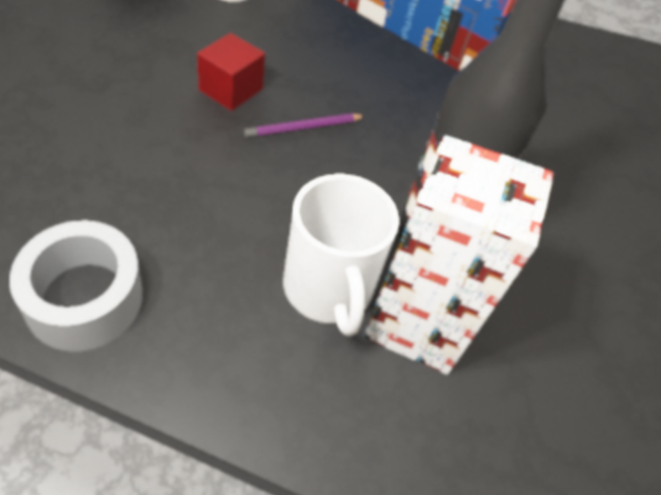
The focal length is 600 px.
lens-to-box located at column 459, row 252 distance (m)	0.430
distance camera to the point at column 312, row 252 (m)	0.490
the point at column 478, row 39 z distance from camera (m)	0.771
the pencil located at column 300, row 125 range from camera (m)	0.704
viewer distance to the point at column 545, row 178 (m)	0.435
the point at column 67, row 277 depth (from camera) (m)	0.550
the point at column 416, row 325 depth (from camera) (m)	0.514
